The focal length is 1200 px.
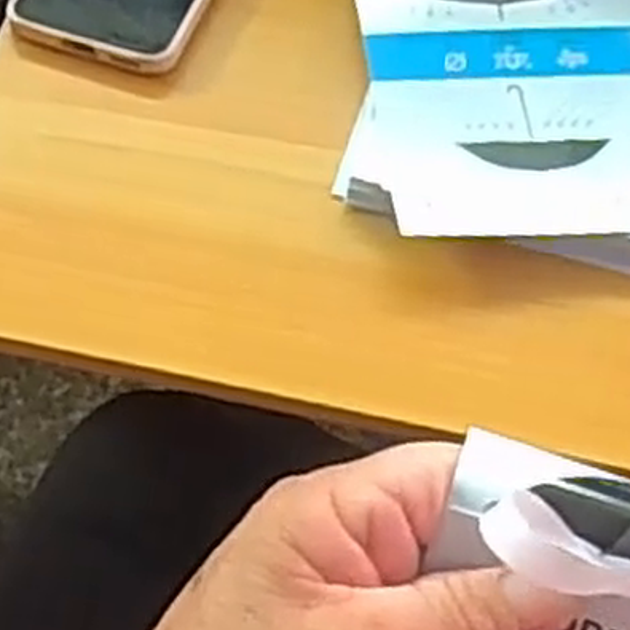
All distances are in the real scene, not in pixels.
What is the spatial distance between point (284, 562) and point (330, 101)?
287mm

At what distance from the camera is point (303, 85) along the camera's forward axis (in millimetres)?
497

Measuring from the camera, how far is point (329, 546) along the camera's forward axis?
244mm

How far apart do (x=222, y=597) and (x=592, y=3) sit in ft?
1.180

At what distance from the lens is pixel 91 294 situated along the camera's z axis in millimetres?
452

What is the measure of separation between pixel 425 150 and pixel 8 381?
67.7 centimetres

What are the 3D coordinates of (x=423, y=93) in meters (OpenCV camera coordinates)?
(0.043, -0.089, 0.481)

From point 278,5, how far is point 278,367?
6.53 inches

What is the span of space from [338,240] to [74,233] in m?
0.102

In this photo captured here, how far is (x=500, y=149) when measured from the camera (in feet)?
1.541

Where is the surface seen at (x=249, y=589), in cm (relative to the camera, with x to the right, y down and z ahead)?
(-1.3, 5.5, 24.0)

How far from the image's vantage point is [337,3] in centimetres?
52.2

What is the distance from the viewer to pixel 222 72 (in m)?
0.496

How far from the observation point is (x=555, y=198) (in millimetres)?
455

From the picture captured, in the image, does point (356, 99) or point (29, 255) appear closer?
point (29, 255)

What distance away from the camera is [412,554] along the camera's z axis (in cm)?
25.3

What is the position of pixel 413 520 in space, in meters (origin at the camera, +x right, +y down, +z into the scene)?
(0.021, 0.043, 0.253)

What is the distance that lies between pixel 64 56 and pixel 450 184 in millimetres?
169

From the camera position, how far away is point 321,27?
51.4cm
